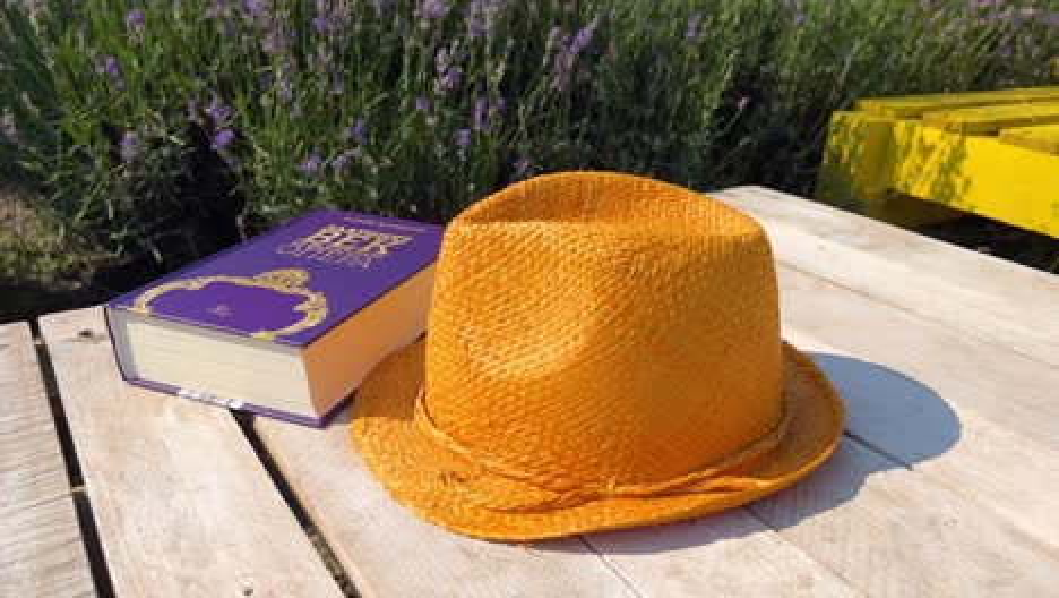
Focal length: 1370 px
Width-wise, the purple book cover at (290,279) comes in at 12.1 cm.
The true width of the orange straw hat is 22.1 cm.
To fit around the hardcover book, the fingers should spread 11.7 cm.
Based on the photo, the length of the hardcover book is estimated at 19.5 cm.
Between the purple book cover at (290,279) and the orange straw hat at (596,368), the distance is 24.0 cm.
In this image, the depth of the hardcover book is roughly 78.9 cm.
